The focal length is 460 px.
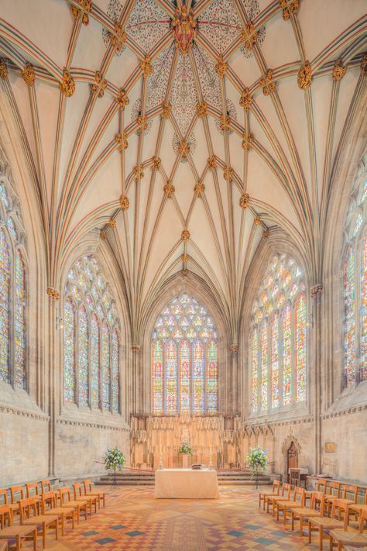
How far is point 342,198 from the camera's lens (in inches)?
664

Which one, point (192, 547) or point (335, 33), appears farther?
point (335, 33)

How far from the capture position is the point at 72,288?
21.9 m

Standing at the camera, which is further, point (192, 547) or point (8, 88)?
point (8, 88)

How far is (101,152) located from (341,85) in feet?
31.0

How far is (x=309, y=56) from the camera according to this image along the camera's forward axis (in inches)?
582

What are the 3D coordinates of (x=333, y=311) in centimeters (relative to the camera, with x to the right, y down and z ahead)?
(560, 136, 1714)

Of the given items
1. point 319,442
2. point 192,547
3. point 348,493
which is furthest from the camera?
point 319,442

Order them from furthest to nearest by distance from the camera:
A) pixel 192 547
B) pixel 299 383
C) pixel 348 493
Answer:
1. pixel 299 383
2. pixel 348 493
3. pixel 192 547

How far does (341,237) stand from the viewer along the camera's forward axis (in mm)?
17125

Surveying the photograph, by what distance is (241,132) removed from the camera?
62.7 feet

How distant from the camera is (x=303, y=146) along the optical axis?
17.2 m

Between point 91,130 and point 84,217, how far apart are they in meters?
3.93

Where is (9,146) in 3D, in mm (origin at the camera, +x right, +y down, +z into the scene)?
(-6042, -4468, 15938)

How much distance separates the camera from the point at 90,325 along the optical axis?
2298 cm

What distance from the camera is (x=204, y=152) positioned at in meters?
21.5

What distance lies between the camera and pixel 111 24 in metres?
15.0

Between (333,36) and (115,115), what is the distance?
8404mm

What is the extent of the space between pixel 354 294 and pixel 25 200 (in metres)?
12.3

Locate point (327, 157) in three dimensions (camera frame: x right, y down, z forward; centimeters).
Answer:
(527, -432, 1681)

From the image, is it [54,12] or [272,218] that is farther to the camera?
[272,218]

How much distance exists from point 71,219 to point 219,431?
14.2 meters

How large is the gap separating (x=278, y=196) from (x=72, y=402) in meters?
12.9
